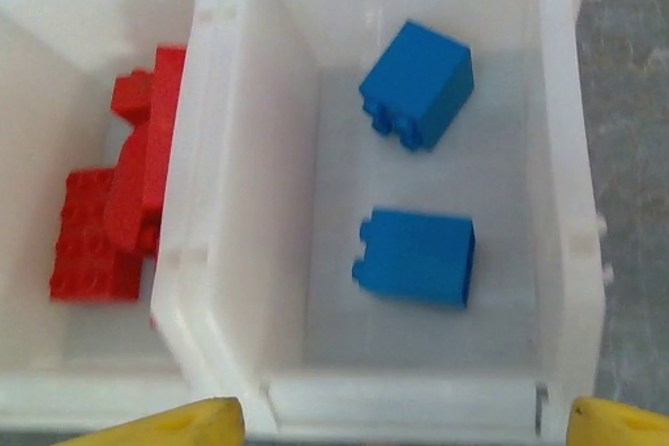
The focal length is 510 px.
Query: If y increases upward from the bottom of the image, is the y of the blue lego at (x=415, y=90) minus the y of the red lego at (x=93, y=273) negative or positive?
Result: positive
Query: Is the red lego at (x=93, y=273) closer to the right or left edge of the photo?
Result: left
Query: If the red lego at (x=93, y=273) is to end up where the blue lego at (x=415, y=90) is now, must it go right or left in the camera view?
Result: right
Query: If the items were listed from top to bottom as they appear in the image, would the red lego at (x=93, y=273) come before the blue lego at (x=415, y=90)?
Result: no
